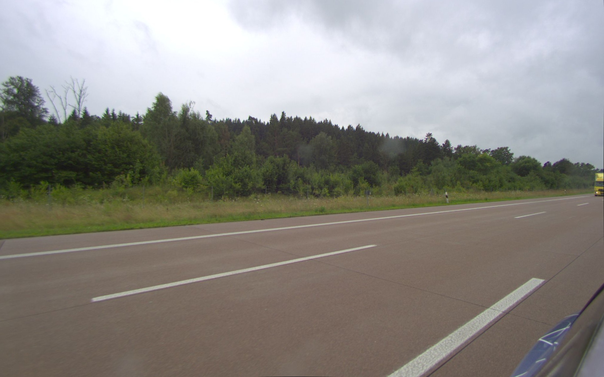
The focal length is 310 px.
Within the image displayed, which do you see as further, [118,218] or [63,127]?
[63,127]

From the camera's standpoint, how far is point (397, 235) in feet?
31.1

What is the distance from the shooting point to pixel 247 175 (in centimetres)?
3435

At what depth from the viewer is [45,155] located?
2836 cm

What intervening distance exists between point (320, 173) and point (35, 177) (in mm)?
29141

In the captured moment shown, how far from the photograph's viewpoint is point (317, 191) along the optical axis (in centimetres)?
3667

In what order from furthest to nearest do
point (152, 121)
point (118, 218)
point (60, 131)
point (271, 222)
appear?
point (152, 121) → point (60, 131) → point (118, 218) → point (271, 222)

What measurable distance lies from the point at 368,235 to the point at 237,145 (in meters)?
44.8

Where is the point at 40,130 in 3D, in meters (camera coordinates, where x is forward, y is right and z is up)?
(30.43, -25.06, 5.11)

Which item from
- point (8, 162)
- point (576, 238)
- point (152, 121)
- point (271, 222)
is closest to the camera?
point (576, 238)

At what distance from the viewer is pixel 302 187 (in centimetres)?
3674

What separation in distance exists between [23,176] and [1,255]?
31732mm

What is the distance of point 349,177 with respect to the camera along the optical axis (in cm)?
4445

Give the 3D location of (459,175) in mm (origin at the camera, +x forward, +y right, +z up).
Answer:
(79241, 41024, 2266)

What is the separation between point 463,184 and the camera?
74.7 m

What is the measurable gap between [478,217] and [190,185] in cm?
2547

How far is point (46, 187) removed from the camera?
26898mm

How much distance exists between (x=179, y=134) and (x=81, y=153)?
54.6 feet

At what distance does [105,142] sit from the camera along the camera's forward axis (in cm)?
3175

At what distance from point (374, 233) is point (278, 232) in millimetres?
2978

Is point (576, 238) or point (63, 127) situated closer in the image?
point (576, 238)

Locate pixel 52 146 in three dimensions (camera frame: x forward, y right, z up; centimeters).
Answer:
(2848, -2242, 336)

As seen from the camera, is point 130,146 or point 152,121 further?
point 152,121
